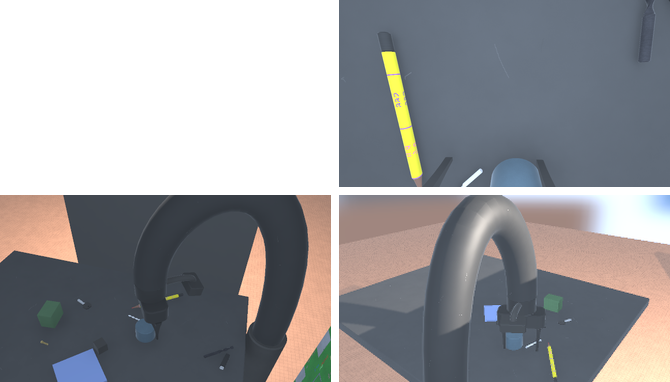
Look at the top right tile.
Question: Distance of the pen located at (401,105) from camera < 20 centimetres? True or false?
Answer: True.

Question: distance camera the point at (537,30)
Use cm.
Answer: The depth is 11.0 centimetres.

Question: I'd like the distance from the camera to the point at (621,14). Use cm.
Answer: 10.7 centimetres, roughly.

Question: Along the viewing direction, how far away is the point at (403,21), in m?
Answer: The depth is 0.111 metres.

